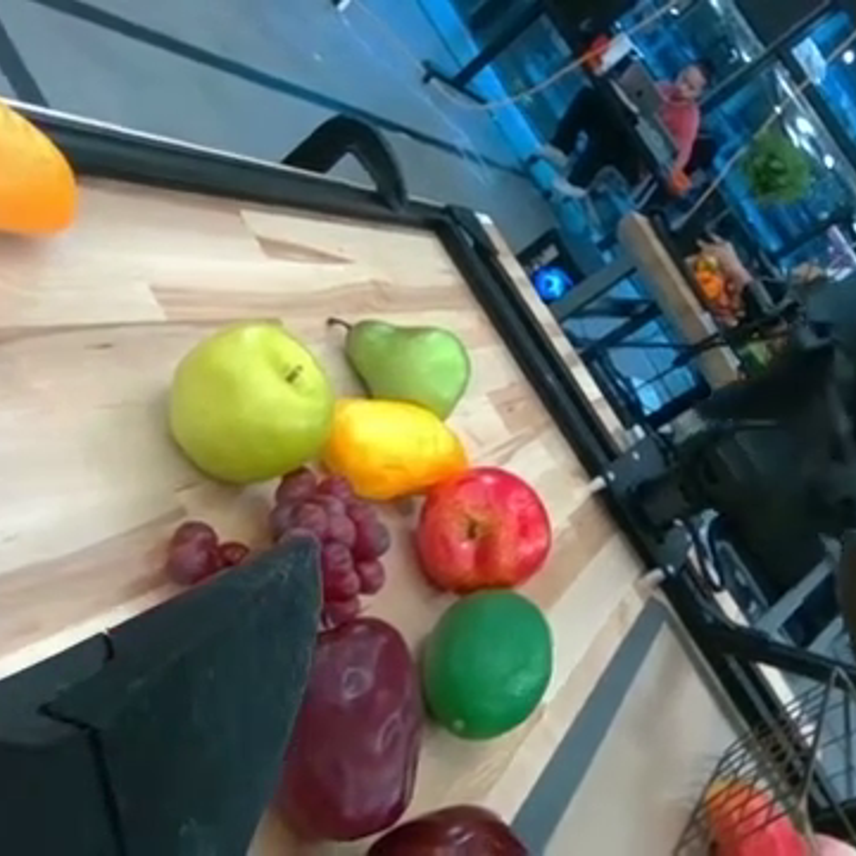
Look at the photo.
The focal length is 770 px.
Prompt: If the image were rotated by 180 degrees, would the green apple located at (250, 393) lie to the left or right of the green pear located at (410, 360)?
Response: right

Prompt: To make the green apple located at (250, 393) bump the red fruit located at (483, 524) by a sideways shove, should the shove go rightward or leftward, as the camera sees it?
Response: rightward

Prompt: Relative to the green pear, is a leftward gripper move in the camera view a move away from or toward it?
Response: toward

Prompt: If the dark maroon apple located at (355, 738) were perfectly sharp in this shot, would any blur on the red fruit located at (483, 524) come from it being in front of the focus or behind the focus?
Response: behind the focus

Prompt: Suppose the green pear and the dark maroon apple located at (355, 738) were shifted, keeping their distances from the camera, so it looked straight through both. Which would be at the back, the dark maroon apple located at (355, 738) or the green pear?
Response: the green pear

